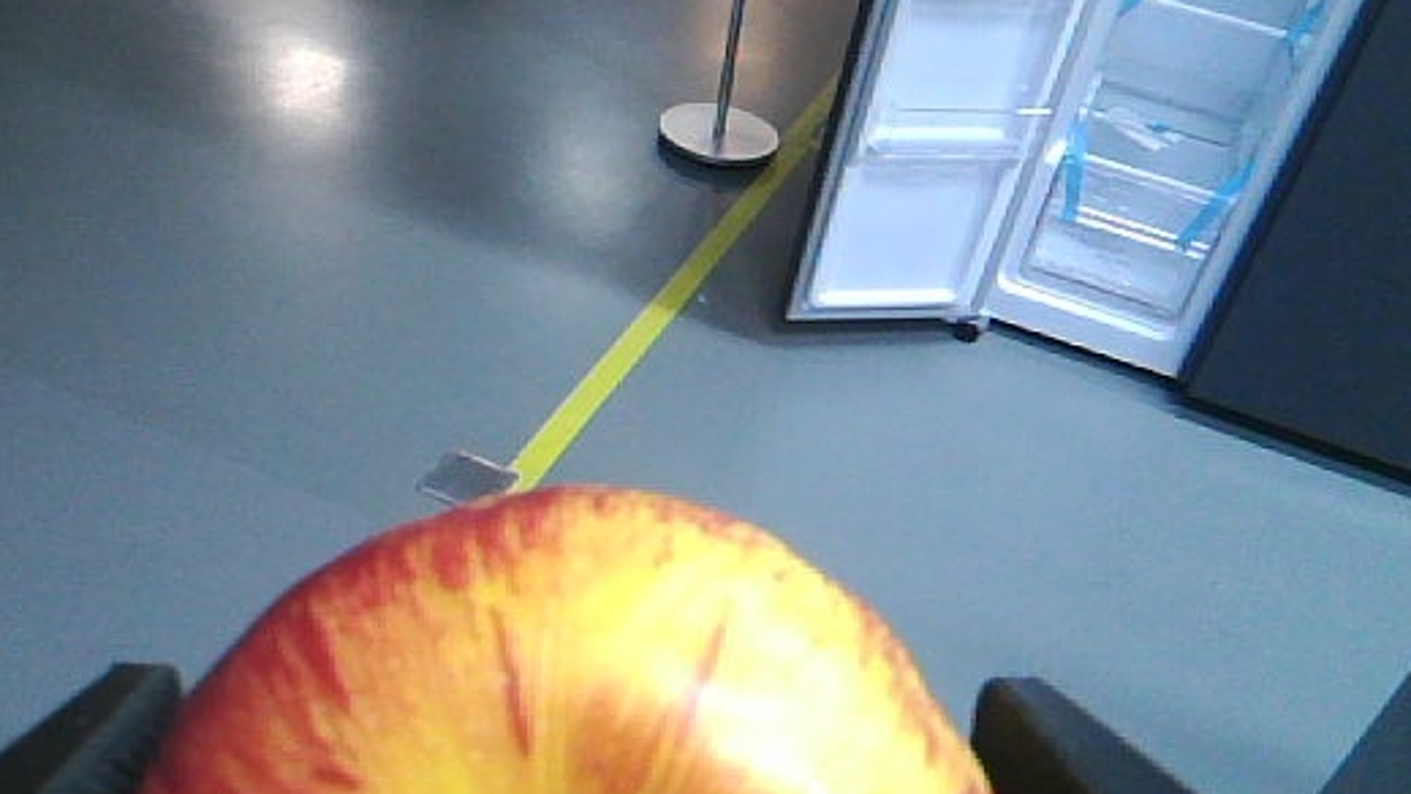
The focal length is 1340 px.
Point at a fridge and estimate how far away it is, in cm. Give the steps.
Position in the image: (1110, 12)
Edges: (864, 4), (1308, 121)
Apparent size = sqrt((1308 - 864)^2 + (121 - 4)^2) = 459 px
True size: about 74.5 cm
Distance = focal length * true size / apparent size = 1340 * 74.5 / 459 = 217.5 cm
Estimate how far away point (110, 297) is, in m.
2.28
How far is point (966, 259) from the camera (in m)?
2.39
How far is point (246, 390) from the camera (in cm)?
211.8
